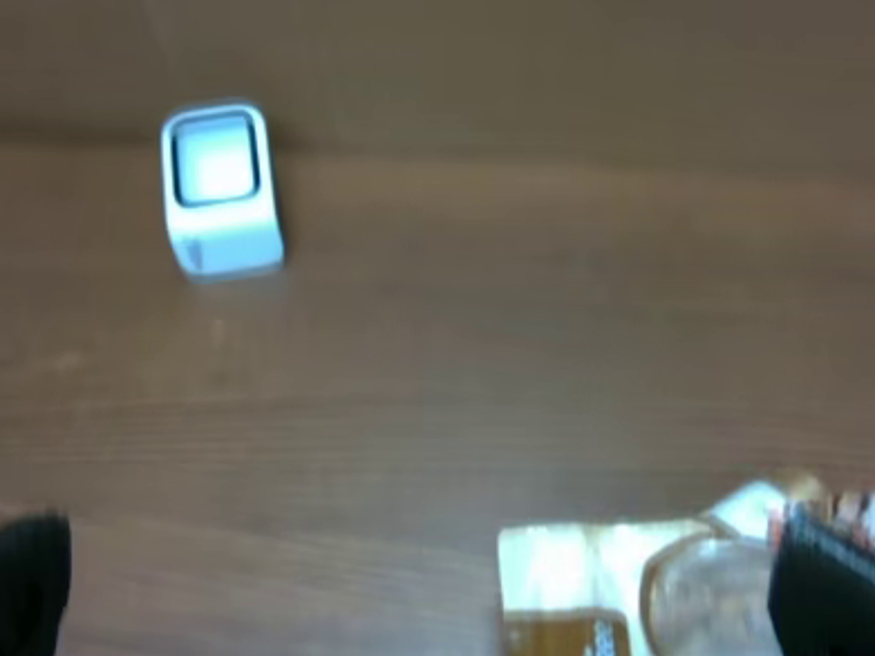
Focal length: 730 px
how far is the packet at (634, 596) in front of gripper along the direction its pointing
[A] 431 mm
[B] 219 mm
B
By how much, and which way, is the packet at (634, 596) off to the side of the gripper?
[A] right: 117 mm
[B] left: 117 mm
A
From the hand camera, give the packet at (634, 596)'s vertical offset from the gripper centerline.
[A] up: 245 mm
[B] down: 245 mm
B
